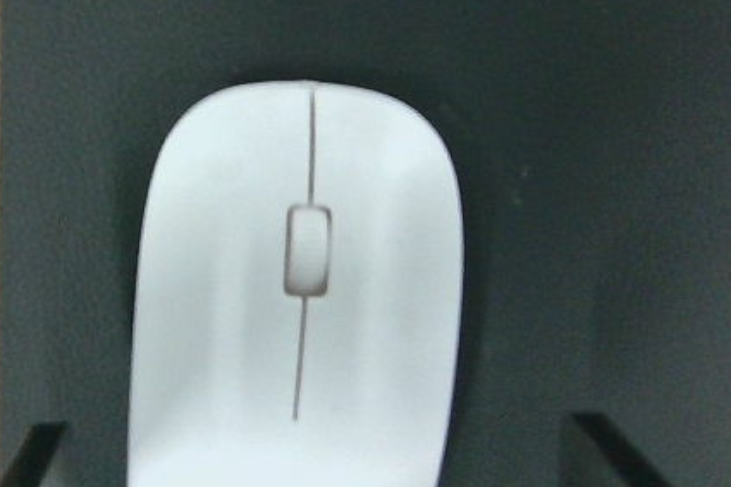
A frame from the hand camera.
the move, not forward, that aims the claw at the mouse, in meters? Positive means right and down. -0.003, -0.036
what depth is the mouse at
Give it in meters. 0.140
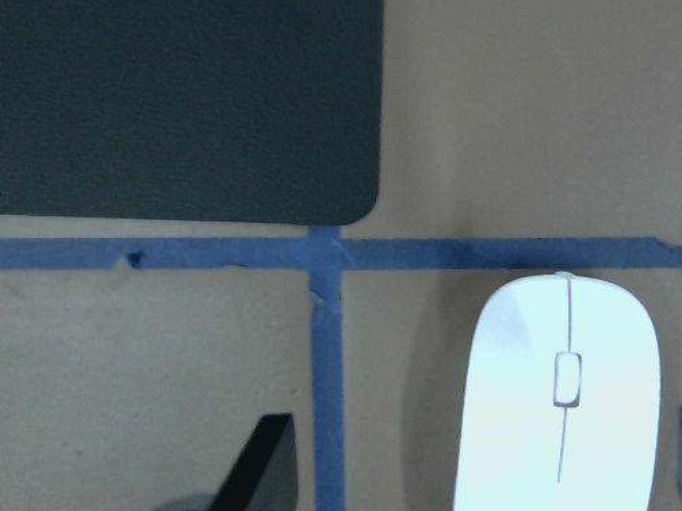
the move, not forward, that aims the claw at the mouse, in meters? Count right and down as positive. 0.025, -0.004
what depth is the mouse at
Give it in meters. 0.181
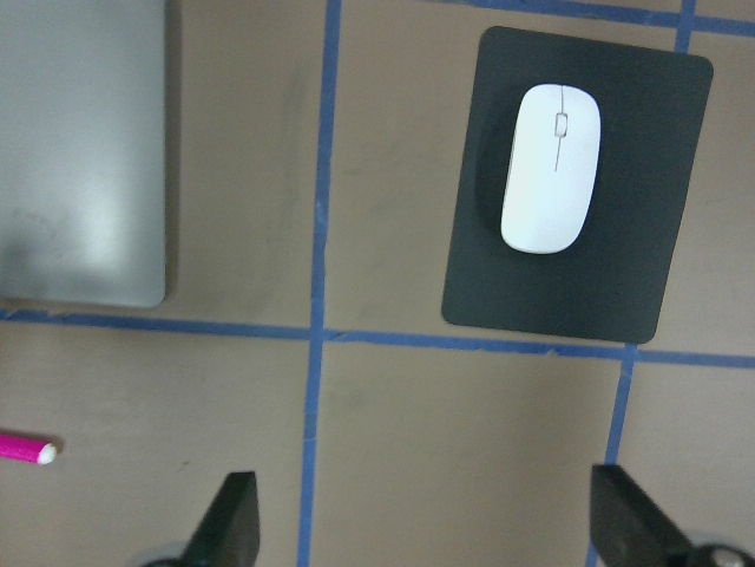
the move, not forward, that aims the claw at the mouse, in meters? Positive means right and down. 0.104, -0.133
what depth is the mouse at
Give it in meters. 0.360
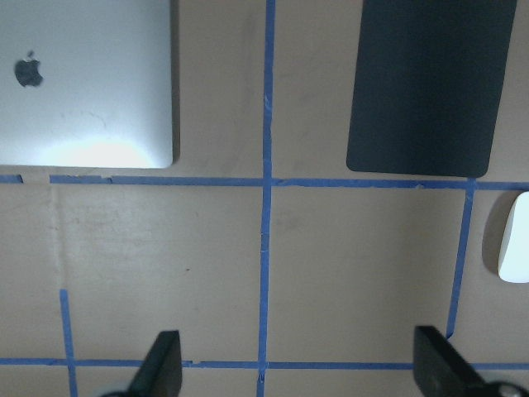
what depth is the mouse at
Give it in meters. 0.463
